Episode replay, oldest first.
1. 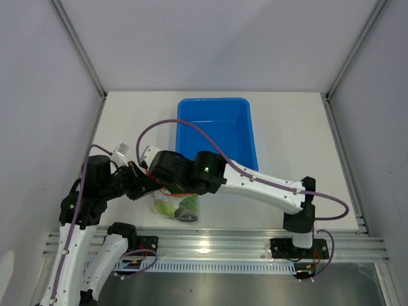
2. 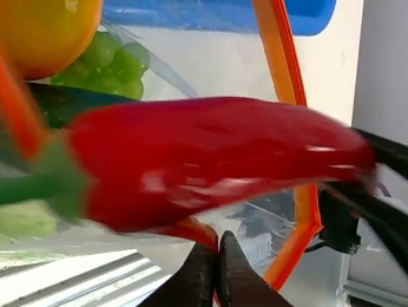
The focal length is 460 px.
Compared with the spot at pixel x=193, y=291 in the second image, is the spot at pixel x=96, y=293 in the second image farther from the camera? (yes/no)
Yes.
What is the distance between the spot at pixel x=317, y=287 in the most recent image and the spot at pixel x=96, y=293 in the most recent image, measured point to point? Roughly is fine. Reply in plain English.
Around 524 millimetres, point to point.
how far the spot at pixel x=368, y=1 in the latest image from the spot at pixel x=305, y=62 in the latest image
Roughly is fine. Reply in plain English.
Roughly 285 millimetres.
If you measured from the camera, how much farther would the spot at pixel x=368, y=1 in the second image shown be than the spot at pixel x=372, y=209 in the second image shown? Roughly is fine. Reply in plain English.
Just about 683 millimetres.
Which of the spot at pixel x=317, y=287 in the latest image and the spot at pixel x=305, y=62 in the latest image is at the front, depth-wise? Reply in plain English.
Closer: the spot at pixel x=305, y=62 in the latest image
